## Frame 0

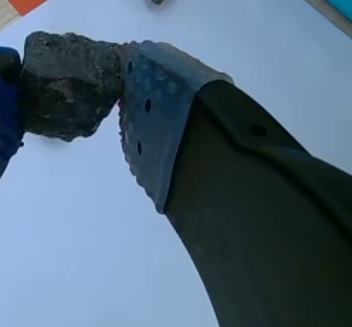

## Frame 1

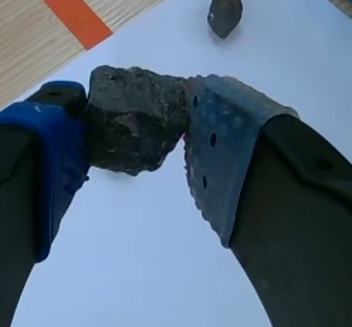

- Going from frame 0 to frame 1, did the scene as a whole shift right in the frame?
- Yes
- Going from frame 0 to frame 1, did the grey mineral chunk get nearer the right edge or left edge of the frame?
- Right edge
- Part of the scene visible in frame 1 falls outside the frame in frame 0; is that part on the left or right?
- Left
